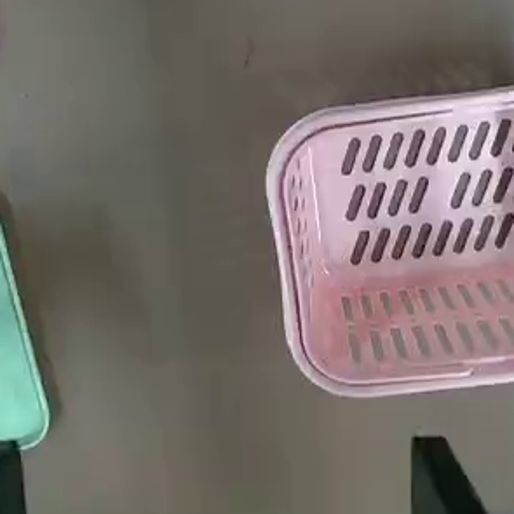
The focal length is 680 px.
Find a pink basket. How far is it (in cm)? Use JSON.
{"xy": [495, 237], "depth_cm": 58.9}
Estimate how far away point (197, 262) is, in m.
0.610
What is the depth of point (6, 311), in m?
0.629
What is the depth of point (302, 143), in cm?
42.8
